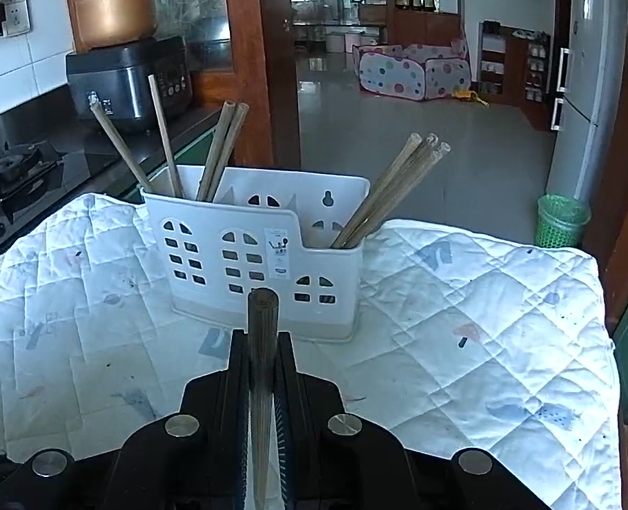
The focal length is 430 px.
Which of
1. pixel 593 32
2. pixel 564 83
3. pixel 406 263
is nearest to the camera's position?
pixel 406 263

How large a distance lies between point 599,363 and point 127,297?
508mm

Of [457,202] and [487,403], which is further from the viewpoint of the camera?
[457,202]

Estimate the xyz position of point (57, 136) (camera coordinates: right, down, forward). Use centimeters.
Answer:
(-70.8, -33.2, 99.8)

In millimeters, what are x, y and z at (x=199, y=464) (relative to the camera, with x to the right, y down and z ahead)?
(-20, 40, 72)

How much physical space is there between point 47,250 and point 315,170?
208.5 centimetres

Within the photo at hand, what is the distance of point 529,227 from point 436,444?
1.979 metres

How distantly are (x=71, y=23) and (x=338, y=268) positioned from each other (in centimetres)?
130.7

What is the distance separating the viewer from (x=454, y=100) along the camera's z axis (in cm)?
372.8

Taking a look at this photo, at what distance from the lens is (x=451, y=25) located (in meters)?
3.916

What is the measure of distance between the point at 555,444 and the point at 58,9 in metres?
1.528

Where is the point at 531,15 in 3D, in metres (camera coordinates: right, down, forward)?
(2.229, -2.269, 3.291)

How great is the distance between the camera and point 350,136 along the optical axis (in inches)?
116.25

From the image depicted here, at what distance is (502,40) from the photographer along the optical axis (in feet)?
11.447

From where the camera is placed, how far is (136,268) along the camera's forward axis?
1.602ft

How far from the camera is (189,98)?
1044mm

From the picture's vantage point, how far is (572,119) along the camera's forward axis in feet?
5.704

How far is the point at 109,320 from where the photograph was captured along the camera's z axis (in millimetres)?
414

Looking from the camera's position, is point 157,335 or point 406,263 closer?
point 157,335

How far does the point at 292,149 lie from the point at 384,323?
1.046 m

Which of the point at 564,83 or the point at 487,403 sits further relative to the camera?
the point at 564,83

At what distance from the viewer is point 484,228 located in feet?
6.533

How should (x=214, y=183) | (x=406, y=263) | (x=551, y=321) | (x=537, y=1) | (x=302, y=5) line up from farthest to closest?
(x=302, y=5) > (x=537, y=1) > (x=406, y=263) > (x=551, y=321) > (x=214, y=183)
